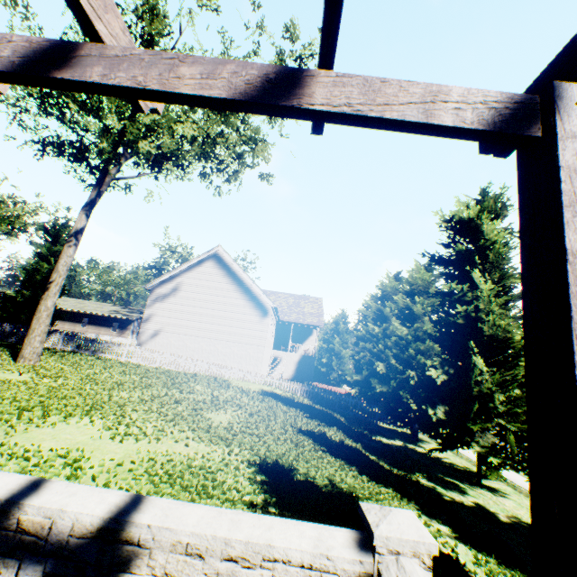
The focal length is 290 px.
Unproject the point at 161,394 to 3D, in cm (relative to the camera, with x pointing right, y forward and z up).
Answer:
(-512, 1166, -428)

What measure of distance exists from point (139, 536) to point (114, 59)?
2.85 metres

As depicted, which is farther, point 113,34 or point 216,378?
point 216,378

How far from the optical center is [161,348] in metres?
23.0

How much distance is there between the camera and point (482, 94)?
38.0 inches

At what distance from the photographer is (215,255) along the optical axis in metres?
24.8

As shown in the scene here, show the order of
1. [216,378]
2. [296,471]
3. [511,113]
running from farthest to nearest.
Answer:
[216,378] > [296,471] > [511,113]

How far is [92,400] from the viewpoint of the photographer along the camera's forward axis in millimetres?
8695

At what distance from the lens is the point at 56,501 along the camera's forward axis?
215 centimetres

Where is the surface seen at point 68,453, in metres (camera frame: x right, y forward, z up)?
(-4.05, 5.32, -3.03)

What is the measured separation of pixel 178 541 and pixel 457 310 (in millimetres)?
11406

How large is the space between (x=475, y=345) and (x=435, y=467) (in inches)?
210

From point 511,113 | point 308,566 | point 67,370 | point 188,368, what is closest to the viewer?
point 511,113

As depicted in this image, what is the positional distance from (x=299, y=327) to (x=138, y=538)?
3396 centimetres

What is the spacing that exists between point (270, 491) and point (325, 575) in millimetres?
4514

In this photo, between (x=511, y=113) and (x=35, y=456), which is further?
(x=35, y=456)

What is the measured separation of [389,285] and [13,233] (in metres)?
53.3

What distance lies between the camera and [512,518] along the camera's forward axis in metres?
8.30

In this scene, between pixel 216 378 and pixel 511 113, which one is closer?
pixel 511 113

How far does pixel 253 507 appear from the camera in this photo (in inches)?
204

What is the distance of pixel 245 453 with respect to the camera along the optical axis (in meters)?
7.32

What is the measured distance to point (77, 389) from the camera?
9633 millimetres

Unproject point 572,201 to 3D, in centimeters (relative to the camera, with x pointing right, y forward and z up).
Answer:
(80, 82, 25)
